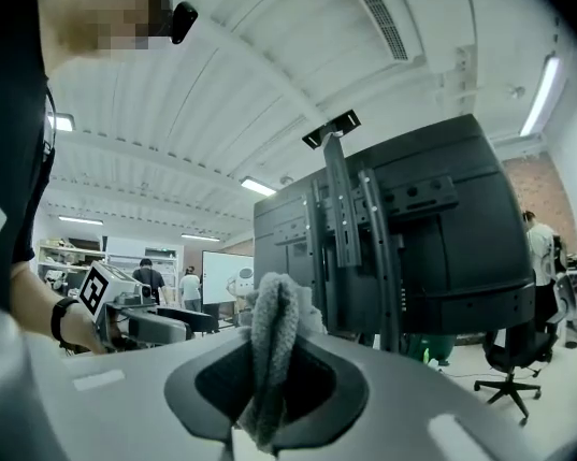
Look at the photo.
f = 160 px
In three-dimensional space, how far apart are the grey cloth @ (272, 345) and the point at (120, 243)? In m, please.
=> 5.56 m
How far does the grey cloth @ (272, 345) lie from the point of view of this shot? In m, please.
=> 0.07 m
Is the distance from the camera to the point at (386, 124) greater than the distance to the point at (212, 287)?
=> No
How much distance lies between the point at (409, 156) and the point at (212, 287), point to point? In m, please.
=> 2.86 m
